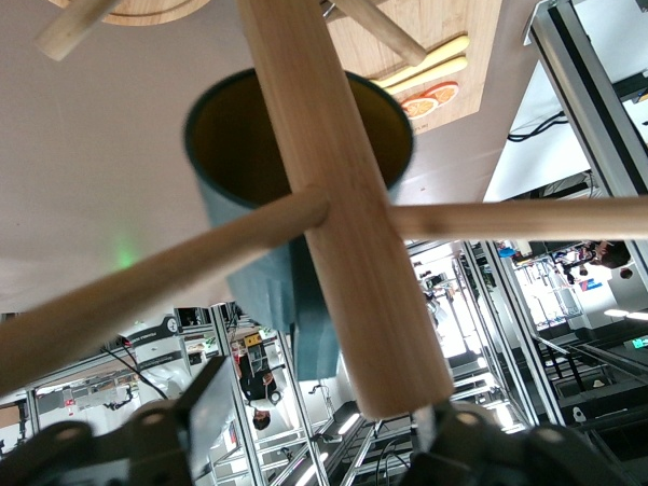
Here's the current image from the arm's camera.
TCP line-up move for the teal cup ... 3.3 cm to the left, then 9.2 cm up
